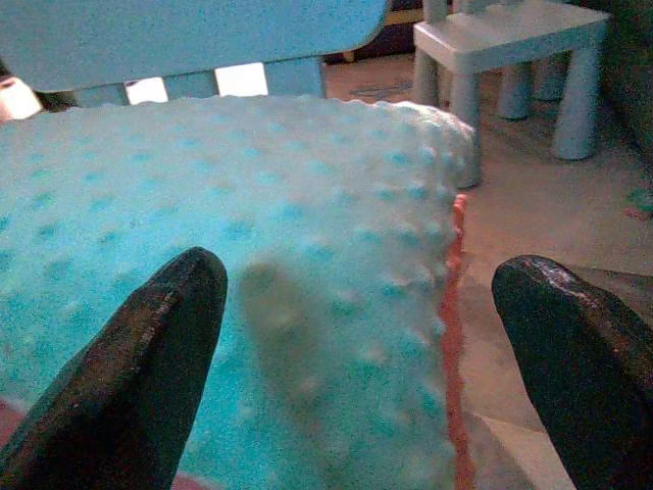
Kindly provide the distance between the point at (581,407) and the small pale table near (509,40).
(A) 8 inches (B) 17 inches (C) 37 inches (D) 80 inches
(C)

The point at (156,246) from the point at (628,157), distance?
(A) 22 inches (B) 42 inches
(B)

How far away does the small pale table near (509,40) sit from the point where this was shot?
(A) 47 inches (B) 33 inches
(B)

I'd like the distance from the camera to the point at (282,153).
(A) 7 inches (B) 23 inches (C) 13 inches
(A)

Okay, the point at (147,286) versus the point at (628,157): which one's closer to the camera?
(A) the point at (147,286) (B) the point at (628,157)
(A)

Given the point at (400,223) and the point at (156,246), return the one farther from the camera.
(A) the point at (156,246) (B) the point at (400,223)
(B)

